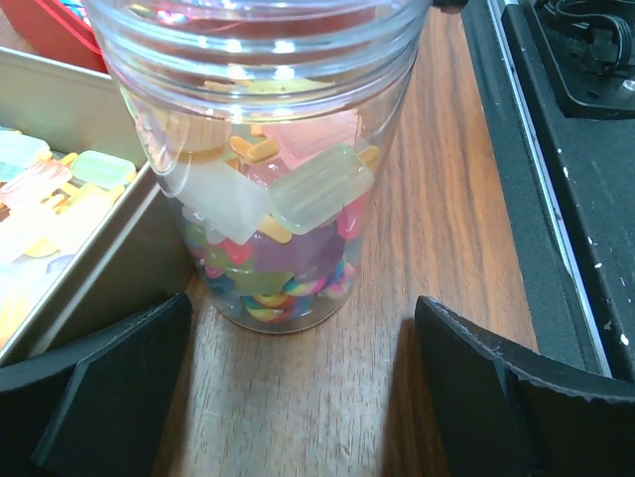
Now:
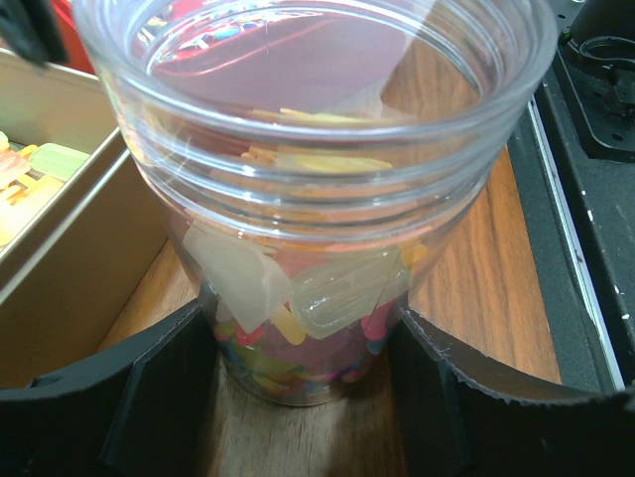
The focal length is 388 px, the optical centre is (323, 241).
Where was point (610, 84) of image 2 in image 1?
[586, 44]
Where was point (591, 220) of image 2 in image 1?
[567, 176]
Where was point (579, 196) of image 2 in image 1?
[556, 154]
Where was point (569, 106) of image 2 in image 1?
[546, 69]
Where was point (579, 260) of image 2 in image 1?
[558, 218]
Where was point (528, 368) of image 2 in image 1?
[500, 319]
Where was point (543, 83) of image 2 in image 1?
[520, 47]
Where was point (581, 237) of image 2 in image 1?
[558, 194]
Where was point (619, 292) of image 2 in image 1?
[592, 243]
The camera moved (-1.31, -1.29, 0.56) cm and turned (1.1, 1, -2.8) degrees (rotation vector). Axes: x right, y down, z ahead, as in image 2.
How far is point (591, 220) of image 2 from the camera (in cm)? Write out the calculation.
In image 1: (567, 176)
Lens distortion: small
Without the rotation = (567, 176) rotated by (-1.1, -1, 2.8) degrees = (560, 196)
Shift in x = 560 - 591 = -31 px
Pixels from centre = 560 - 323 = 237 px
Depth = (focal length * move right - pixels from centre * move ahead) / shift = (388 * (-1.31) - 237 * 0.56) / (-31) = (-508.28 - 132.72) / (-31) = -641 / (-31) = 20.7 cm
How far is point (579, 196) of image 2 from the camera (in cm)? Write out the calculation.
In image 1: (556, 154)
Lens distortion: small
Without the rotation = (556, 154) rotated by (-1.1, -1, 2.8) degrees = (550, 174)
Shift in x = 550 - 579 = -29 px
Pixels from centre = 550 - 323 = 227 px
Depth = (focal length * move right - pixels from centre * move ahead) / shift = (388 * (-1.31) - 227 * 0.56) / (-29) = (-508.28 - 127.12) / (-29) = -635.4 / (-29) = 21.9 cm
